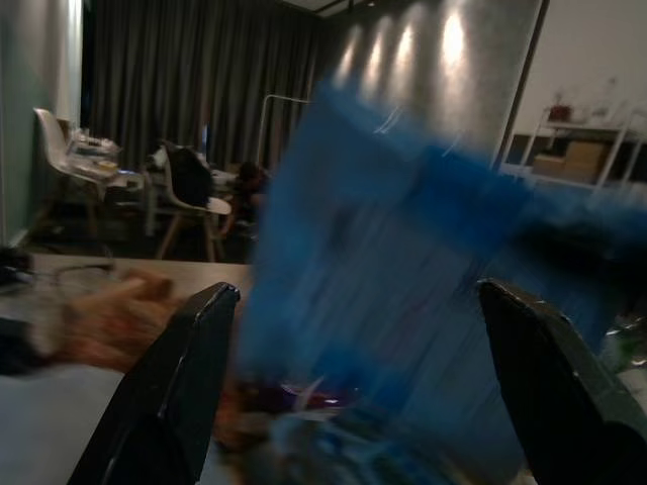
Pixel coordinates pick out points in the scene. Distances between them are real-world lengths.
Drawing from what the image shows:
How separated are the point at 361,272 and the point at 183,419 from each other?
0.518 feet

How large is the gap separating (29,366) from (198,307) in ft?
0.944

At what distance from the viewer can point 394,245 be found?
21.3 cm

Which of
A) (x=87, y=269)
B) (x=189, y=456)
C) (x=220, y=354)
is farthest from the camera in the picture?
(x=87, y=269)

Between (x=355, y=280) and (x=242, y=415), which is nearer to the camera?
(x=355, y=280)

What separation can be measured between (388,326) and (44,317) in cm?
37.9

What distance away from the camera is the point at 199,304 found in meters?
0.091

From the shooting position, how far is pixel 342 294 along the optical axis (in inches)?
8.89

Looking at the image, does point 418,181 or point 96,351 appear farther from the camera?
point 96,351

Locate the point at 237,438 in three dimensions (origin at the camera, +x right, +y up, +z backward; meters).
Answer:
(-0.062, -0.138, -0.283)

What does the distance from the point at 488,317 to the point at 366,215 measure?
0.116 m

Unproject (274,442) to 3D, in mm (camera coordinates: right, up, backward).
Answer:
(-30, -119, -240)

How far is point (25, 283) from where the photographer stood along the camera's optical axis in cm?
48.2

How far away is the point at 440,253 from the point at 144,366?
16.6 cm

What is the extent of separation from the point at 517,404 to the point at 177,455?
0.220 feet

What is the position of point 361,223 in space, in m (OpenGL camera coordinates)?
(0.019, 0.009, -0.214)

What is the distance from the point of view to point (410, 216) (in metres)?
0.207

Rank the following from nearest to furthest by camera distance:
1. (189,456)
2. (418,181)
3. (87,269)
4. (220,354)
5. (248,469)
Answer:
1. (189,456)
2. (220,354)
3. (418,181)
4. (248,469)
5. (87,269)

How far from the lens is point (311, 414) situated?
0.255m

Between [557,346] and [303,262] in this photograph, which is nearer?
[557,346]

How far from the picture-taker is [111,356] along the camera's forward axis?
0.295 meters

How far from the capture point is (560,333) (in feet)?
0.251

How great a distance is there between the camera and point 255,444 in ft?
0.894
